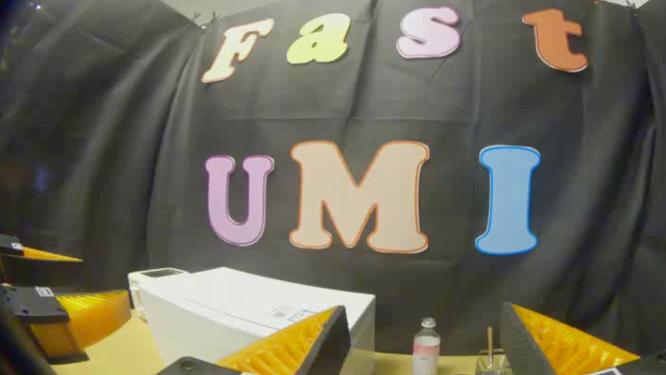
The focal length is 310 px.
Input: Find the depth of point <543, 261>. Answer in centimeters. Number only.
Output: 57.0
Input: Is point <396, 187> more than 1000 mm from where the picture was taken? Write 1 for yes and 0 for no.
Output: 0
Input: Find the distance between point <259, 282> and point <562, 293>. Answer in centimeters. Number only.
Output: 74.6
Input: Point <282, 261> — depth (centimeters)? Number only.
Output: 83.4
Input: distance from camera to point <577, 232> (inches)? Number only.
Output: 21.0
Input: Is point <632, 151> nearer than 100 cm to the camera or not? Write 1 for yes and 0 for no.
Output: 1
